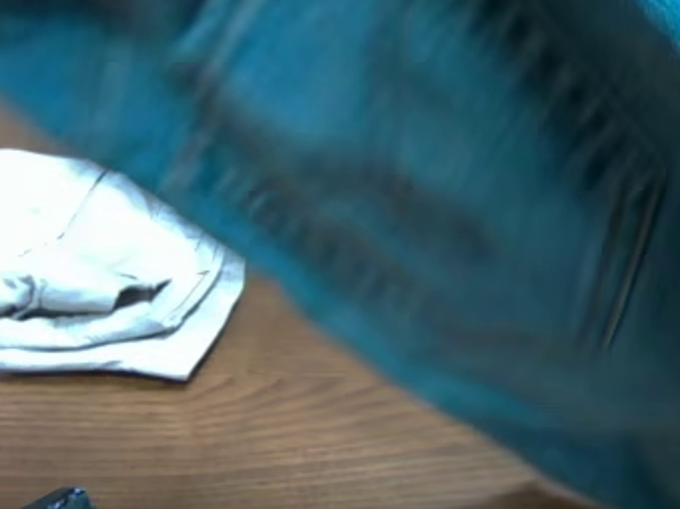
[request] Give the 3D distance separating point (29, 369) and point (1, 431). I need it in centimetres.
[reply] ~4.6 cm
[request] Roughly how far is point (179, 319) from point (412, 445) in the actual scene in centimetres?
[reply] ~16.9 cm
[request] Check: point (25, 301) nearer than 30 cm to camera? True or false?
[reply] false
[request] Need depth of point (29, 369) from the camera. I need it in centimetres.
[reply] ~39.1 cm
[request] closer to camera: point (179, 319) or point (424, 487)?
[reply] point (424, 487)
[request] Tell me the distance from the camera to point (412, 445). I need it in centimetres.
[reply] ~34.9 cm
[request] What depth would a depth sensor at the camera report for point (1, 431) in centimetres?
[reply] ~35.4 cm
[request] In this picture, how far from the camera is point (456, 471) in centimetres?
[reply] ~33.2 cm
